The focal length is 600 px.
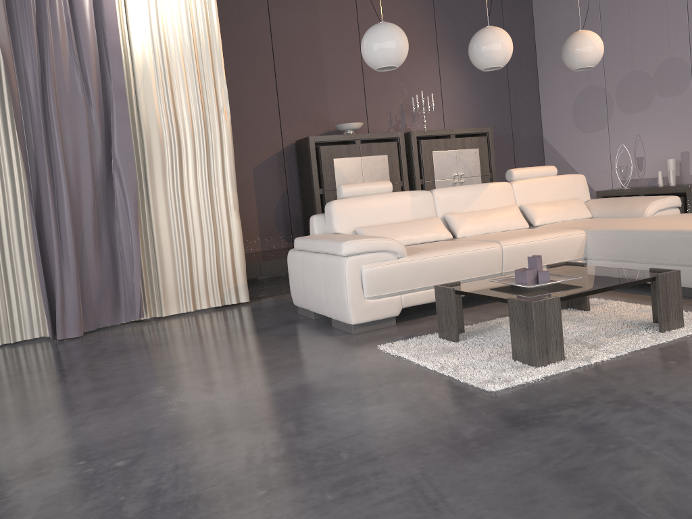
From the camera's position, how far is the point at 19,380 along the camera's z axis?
10.1 ft

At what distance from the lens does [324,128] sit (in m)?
6.27

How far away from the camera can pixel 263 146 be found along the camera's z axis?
19.7ft

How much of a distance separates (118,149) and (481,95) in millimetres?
4494

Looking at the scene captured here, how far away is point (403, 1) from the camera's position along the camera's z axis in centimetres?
667

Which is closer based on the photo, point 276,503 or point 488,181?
point 276,503

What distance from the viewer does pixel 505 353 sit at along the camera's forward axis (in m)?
2.64

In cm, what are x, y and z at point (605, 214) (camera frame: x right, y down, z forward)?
(201, -12, 464)

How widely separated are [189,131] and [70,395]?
7.72 feet

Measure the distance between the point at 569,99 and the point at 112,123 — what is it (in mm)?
5258

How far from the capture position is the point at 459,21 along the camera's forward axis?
7.00 m

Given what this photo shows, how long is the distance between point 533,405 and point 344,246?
149 cm

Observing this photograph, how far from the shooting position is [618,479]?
1.52 m

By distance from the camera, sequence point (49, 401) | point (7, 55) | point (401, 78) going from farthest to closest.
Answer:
1. point (401, 78)
2. point (7, 55)
3. point (49, 401)

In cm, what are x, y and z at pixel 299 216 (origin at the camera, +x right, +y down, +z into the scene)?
(-48, -14, 616)

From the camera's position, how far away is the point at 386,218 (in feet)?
13.6

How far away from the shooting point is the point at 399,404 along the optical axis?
2.20 metres

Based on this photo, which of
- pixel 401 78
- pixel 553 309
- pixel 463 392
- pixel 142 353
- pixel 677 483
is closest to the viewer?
pixel 677 483

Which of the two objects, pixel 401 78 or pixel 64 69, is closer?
pixel 64 69

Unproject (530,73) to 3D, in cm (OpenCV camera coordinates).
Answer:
(230, -195, 747)

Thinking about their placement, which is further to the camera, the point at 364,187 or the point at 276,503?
the point at 364,187

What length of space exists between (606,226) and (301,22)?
12.3 feet

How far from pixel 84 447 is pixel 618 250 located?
3232 millimetres
